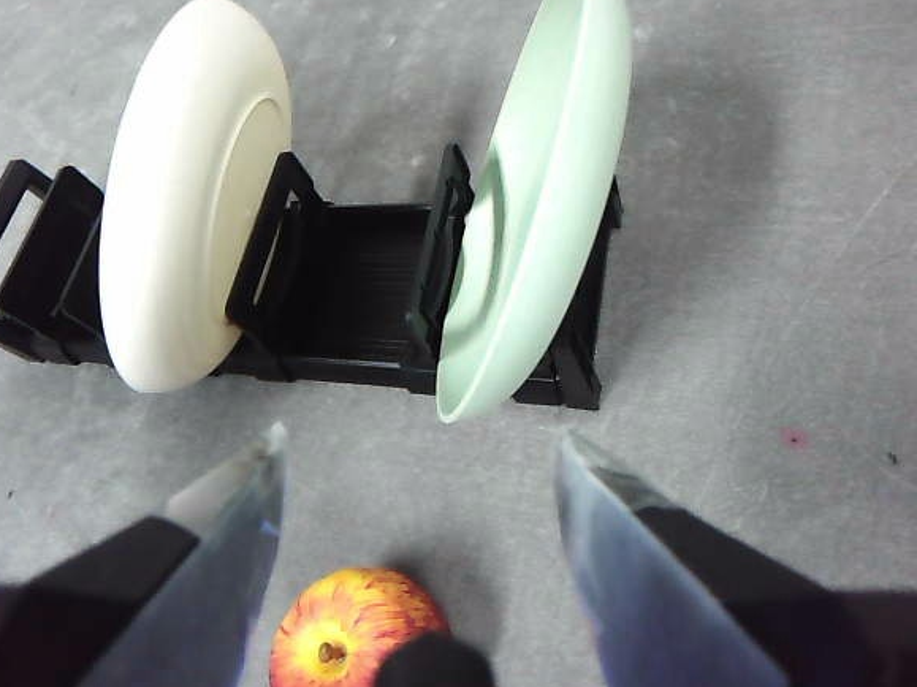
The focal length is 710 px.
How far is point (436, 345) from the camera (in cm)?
35.7
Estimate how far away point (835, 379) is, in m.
0.315
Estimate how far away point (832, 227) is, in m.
0.346
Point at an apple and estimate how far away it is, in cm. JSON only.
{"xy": [355, 632], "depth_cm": 27.7}
